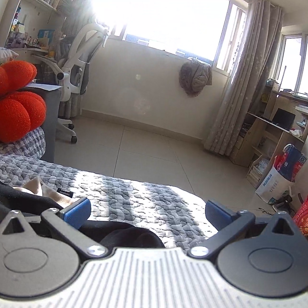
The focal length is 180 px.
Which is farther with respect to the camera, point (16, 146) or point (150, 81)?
point (150, 81)

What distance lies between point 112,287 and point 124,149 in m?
1.593

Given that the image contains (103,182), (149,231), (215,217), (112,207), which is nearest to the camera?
(215,217)

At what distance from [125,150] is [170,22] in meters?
1.743

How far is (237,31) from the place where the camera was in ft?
5.928

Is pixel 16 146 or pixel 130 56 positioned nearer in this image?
pixel 16 146

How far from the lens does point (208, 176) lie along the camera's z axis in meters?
1.623

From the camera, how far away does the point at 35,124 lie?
0.480 meters

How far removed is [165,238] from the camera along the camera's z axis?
0.990 ft

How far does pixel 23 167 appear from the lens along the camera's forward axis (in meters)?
0.343

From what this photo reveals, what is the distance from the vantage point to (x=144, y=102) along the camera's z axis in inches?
85.30

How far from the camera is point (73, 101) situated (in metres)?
1.820

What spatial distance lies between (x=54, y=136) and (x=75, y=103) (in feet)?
3.881

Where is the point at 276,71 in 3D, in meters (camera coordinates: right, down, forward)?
(1.833, -1.232, 1.950)

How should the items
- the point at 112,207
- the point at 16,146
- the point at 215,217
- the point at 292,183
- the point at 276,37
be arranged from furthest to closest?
the point at 276,37 > the point at 292,183 > the point at 16,146 > the point at 112,207 > the point at 215,217

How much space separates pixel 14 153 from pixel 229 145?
2278 millimetres

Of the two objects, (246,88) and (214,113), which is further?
(214,113)

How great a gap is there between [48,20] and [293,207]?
10.813 ft

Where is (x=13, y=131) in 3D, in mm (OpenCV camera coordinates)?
(-403, -68, 386)

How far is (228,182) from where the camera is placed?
1.624 metres

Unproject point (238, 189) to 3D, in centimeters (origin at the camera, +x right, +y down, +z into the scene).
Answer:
(82.1, 33.9, 153.8)

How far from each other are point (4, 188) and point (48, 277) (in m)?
0.248

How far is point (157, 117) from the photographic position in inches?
88.88
